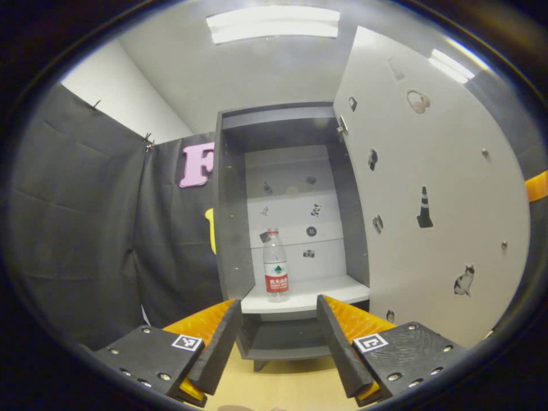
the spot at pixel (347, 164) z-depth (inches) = 20.7
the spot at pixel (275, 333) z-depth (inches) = 20.9
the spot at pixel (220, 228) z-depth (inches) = 17.2
